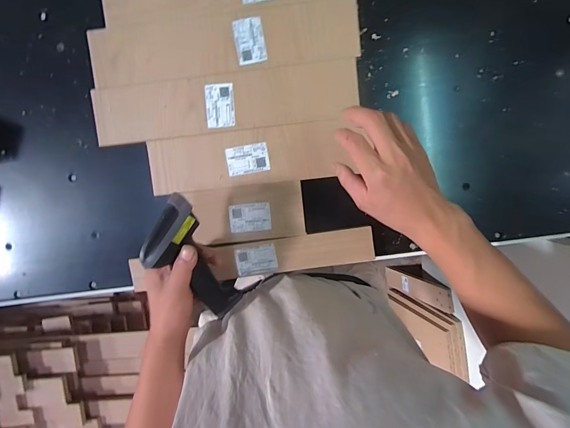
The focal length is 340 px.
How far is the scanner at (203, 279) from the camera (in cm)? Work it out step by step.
Edge pixels: (149, 235), (241, 296)
Physical span ≈ 13.9 cm
Apparent span = √((241 − 149)² + (296 − 235)²) = 110 px
Distance from the camera = focal length × physical span / apparent span = 340 × 13.9 / 110 = 43.0 cm
